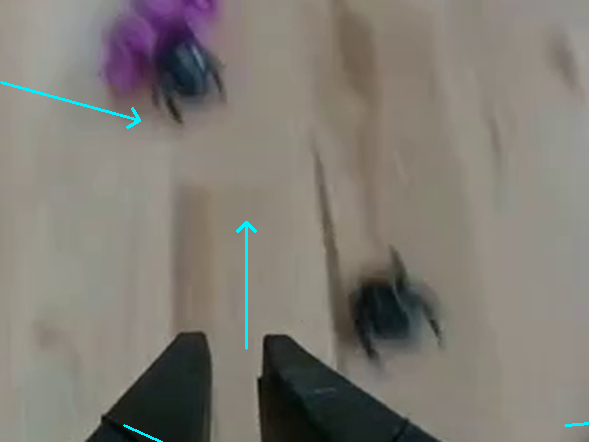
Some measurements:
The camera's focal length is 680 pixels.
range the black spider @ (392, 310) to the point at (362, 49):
91mm.
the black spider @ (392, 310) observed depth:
193mm.
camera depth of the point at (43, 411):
168mm.
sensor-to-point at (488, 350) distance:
192mm.
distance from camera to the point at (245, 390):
178mm.
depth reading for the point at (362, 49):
235mm.
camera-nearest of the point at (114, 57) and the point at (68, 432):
The point at (68, 432).
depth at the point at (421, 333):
192mm.
